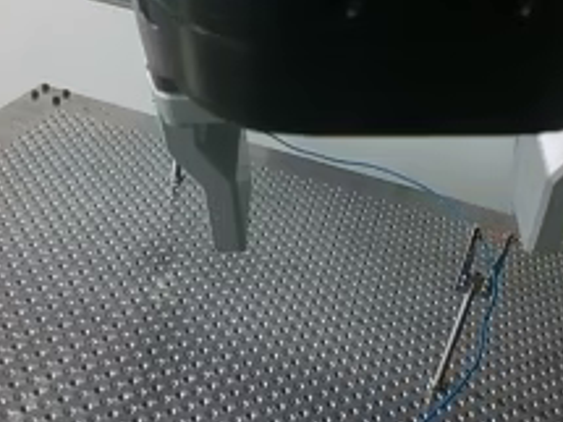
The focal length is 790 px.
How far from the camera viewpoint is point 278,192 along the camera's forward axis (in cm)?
99.4

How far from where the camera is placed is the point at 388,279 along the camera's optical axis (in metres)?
0.870

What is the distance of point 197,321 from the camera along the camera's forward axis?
0.743 m

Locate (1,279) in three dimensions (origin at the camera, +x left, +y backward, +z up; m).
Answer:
(0.255, -0.742, -0.062)

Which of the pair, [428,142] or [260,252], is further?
[428,142]

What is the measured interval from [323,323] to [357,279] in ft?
0.318

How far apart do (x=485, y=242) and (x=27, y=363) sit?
0.565 meters

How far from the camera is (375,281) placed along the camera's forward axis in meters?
0.861

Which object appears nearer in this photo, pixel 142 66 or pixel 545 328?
pixel 545 328

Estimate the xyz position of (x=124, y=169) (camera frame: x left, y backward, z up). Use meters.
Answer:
(0.189, -0.970, 0.051)

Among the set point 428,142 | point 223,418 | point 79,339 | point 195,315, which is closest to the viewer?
point 223,418

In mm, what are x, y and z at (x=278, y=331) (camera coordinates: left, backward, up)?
(2, -752, -114)

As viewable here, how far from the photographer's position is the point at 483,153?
150.4 cm

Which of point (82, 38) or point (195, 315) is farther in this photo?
point (82, 38)

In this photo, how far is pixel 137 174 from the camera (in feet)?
3.161

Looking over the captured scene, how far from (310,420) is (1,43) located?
1.241 metres

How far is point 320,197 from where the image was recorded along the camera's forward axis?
100.2 centimetres

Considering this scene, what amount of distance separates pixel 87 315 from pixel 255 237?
232 millimetres

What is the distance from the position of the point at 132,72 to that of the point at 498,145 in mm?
732

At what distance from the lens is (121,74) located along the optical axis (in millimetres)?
1603

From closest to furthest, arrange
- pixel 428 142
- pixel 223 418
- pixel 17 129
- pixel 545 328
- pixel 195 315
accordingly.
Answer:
pixel 223 418 → pixel 195 315 → pixel 545 328 → pixel 17 129 → pixel 428 142

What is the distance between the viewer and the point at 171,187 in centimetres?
95.4

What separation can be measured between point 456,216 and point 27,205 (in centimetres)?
52.8
